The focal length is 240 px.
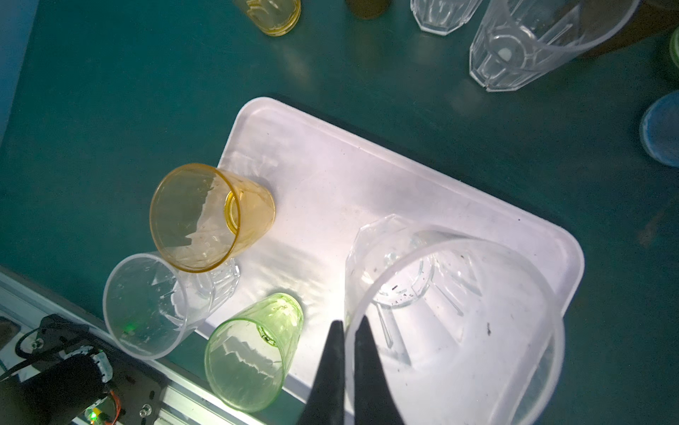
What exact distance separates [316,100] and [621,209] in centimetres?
32.1

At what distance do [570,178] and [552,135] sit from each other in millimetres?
44

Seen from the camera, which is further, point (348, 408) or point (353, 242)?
point (353, 242)

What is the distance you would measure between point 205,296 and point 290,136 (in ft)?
0.57

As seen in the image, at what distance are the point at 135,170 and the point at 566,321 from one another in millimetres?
518

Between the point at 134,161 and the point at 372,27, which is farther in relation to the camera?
the point at 134,161

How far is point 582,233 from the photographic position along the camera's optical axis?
23.2cm

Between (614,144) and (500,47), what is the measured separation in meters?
0.15

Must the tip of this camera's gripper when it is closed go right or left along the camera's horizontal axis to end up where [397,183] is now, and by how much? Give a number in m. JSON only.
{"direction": "right", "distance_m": 0.061}

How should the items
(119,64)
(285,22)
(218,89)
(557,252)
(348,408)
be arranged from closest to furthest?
(348,408) → (557,252) → (285,22) → (218,89) → (119,64)

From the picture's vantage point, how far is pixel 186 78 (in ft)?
0.98

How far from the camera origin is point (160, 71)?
305mm

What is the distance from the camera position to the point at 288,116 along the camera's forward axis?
27.4 centimetres

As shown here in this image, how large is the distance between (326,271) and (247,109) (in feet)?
0.64

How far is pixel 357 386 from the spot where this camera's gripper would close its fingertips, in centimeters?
3.2

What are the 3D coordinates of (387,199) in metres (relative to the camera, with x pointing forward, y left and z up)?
(0.258, -0.050, -0.004)

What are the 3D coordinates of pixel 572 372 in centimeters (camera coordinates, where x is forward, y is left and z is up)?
(23.3, -22.6, -16.3)

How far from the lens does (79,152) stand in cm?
32.6

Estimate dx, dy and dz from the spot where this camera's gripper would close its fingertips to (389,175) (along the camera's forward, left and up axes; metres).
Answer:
(0.163, -0.053, 0.071)

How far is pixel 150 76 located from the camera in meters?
0.31

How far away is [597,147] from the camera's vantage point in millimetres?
230

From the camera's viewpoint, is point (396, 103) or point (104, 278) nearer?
point (396, 103)

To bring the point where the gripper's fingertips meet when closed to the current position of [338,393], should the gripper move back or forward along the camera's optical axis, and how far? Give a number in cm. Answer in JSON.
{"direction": "back", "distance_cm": 3.3}

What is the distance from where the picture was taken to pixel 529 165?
239 mm

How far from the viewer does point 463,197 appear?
246 millimetres

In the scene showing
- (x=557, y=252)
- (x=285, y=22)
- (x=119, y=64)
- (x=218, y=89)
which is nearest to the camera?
(x=557, y=252)

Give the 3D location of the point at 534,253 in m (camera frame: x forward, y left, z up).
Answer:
(0.236, -0.192, -0.055)
